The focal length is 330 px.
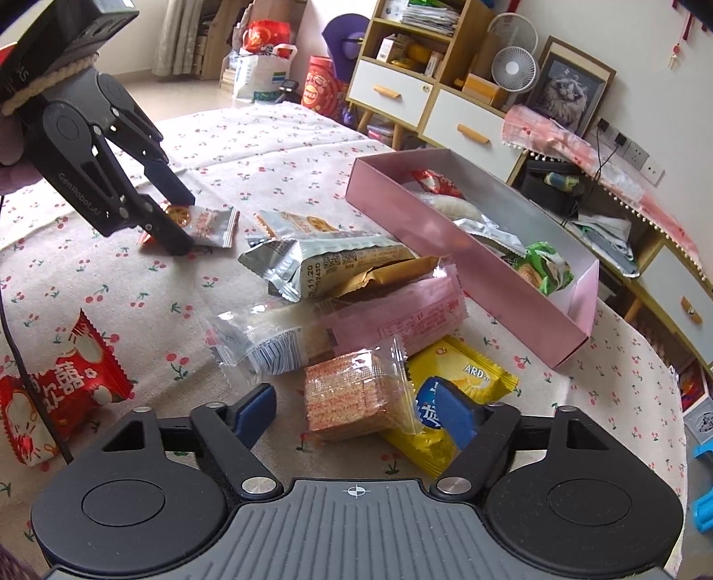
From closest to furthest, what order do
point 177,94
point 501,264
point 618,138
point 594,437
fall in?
point 594,437, point 501,264, point 618,138, point 177,94

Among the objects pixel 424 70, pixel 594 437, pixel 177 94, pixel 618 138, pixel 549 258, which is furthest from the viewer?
pixel 177 94

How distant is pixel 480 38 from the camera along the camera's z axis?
2.878ft

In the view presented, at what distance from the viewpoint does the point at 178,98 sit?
1492mm

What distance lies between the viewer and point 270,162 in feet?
1.10

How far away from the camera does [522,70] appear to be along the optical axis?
83.4 centimetres

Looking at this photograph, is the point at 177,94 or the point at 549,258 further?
the point at 177,94

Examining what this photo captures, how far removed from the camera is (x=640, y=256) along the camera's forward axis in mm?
815

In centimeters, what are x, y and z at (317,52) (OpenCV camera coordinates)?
(-22.3, -141.2, 143.5)

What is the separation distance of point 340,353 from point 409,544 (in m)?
0.13

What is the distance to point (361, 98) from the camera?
118.4 centimetres

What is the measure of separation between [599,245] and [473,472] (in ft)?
3.58

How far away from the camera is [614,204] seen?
857mm

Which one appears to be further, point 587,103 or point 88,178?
point 587,103

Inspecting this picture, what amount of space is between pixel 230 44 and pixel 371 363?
7.757 ft

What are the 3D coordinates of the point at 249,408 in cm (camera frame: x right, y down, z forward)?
(-3.7, 3.3, 10.5)

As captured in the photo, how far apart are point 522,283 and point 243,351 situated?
0.20 m

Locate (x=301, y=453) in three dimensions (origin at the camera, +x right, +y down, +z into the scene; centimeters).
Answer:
(-2.7, 6.9, 14.7)

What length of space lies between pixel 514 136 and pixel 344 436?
1081 mm

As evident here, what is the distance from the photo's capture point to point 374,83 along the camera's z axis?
1.11m

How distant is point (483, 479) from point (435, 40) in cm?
144.6

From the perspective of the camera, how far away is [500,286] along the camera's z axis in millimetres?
247
